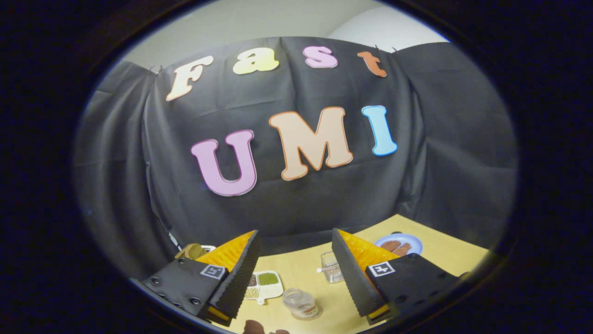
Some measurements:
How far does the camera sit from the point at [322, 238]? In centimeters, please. 66.0
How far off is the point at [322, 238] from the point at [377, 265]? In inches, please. 27.2
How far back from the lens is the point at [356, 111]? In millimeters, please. 689
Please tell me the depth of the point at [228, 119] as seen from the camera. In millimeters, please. 567
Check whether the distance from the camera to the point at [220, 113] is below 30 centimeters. Nope.
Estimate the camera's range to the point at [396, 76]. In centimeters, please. 79.1
